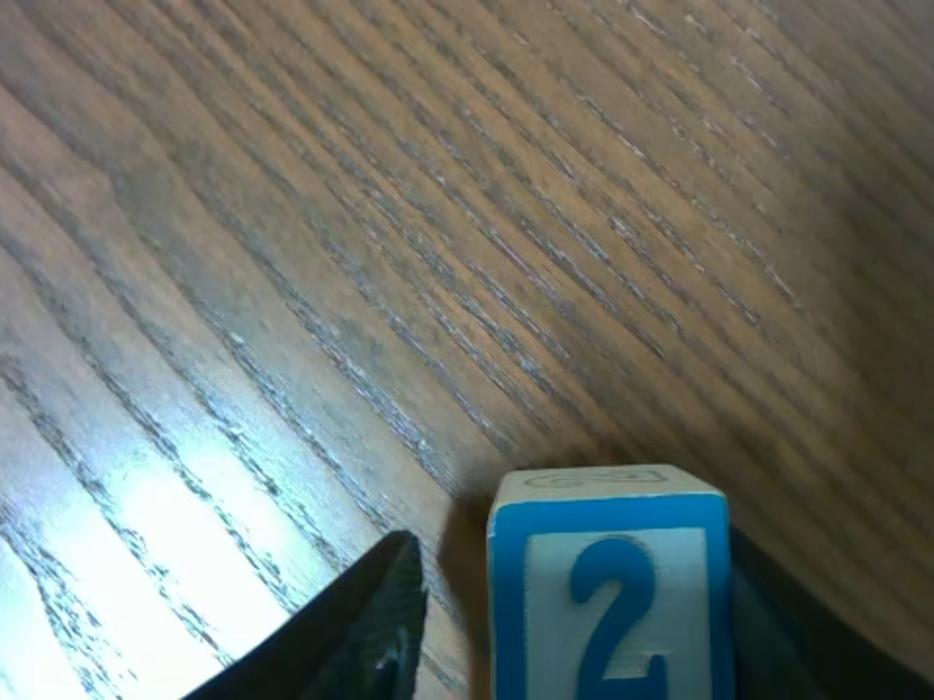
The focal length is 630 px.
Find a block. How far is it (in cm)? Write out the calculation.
Pixel: (606, 533)
Edge pixels: (491, 582), (730, 582)
Size in pixels = 730 - 491 = 239 px
Actual size ≈ 3.0 cm
Depth = focal length * actual size / size in pixels = 630 * 3.0 / 239 = 7.9 cm
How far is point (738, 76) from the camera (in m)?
0.115
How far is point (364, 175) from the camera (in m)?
0.111
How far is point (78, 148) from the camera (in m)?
0.110
